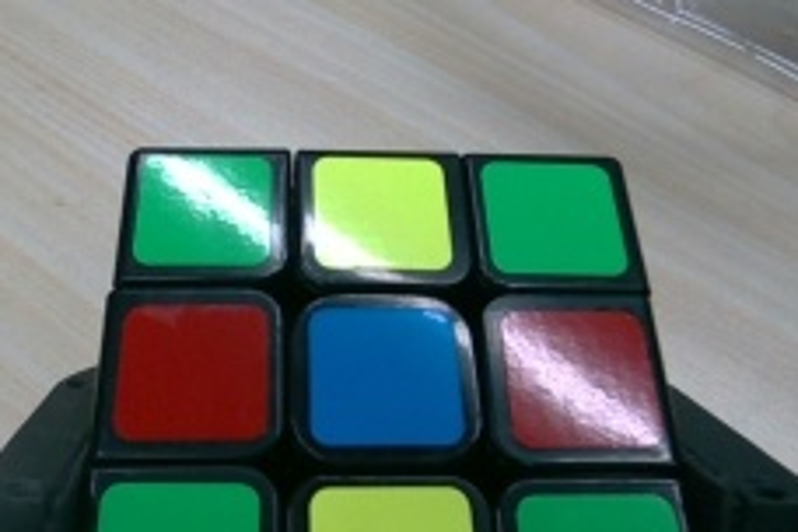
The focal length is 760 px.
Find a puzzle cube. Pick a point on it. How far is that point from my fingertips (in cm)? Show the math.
Where the fingertips would meet: at (353, 407), depth ≈ 11.2 cm
Puzzle cube: at (390, 407), depth ≈ 6.4 cm
Forward = object depth - fingertip depth = 6.4 - 11.2 = -4.8 cm
Right of the fingertips ≈ -0.1 cm
Down from the fingertips ≈ -0.3 cm
Straight-line distance = √(forward² + right² + down²) = √((-4.8)² + (-0.1)² + (-0.3)²) = 4.8 cm
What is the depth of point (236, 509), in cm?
6.0
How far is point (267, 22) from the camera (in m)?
0.201
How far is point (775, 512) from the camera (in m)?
0.062
